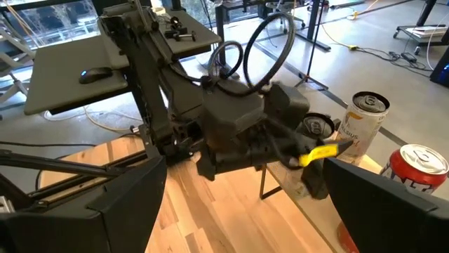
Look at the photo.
Toward the red can @ (417,168), the white can @ (367,111) must move in the image in this vertical direction: down.
Best lateral move for the gripper to line up with the red can @ (417,168): right.
the way the white can @ (367,111) has to move sideways to be horizontally centred in the shot: left.
